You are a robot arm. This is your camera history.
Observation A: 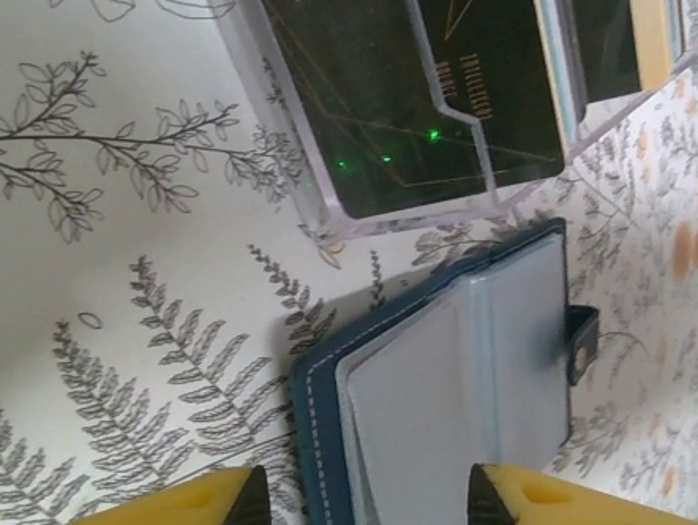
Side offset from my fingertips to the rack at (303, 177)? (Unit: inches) 0.6 inches left
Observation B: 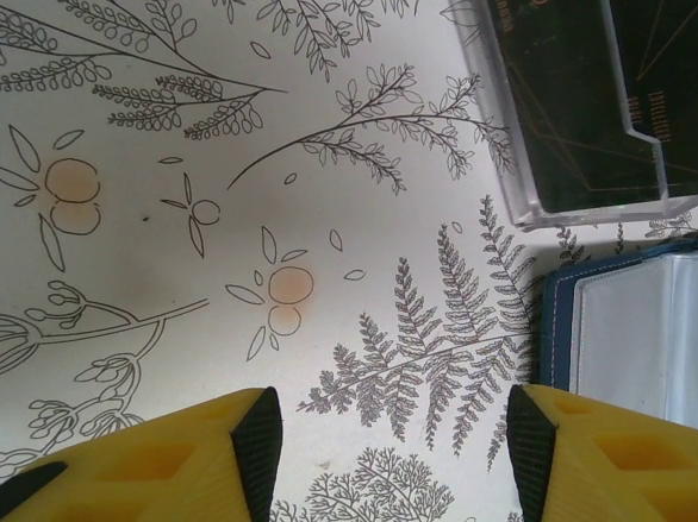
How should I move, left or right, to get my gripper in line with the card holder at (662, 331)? right
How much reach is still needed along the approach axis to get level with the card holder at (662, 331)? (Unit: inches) around 3.7 inches
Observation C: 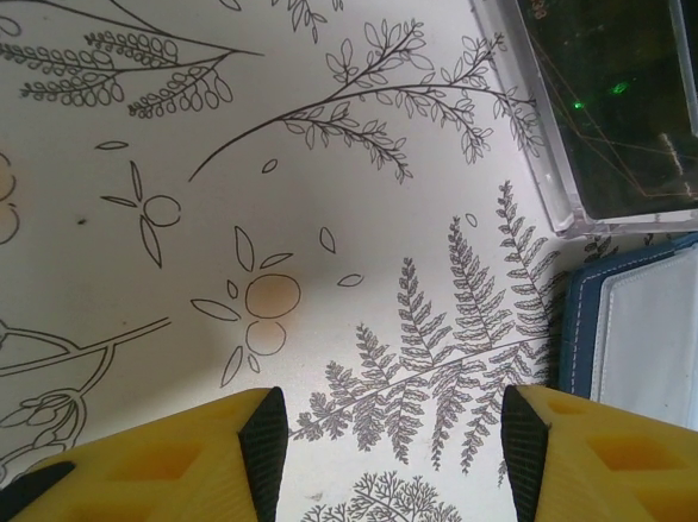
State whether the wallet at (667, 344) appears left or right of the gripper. right
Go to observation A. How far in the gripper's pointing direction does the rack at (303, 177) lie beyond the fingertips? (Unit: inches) around 3.1 inches
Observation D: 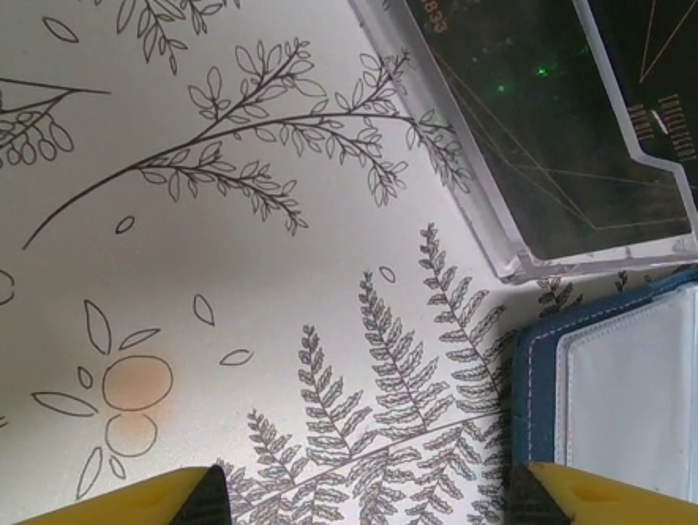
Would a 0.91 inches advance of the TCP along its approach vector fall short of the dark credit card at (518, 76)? yes
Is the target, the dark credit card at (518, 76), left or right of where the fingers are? right
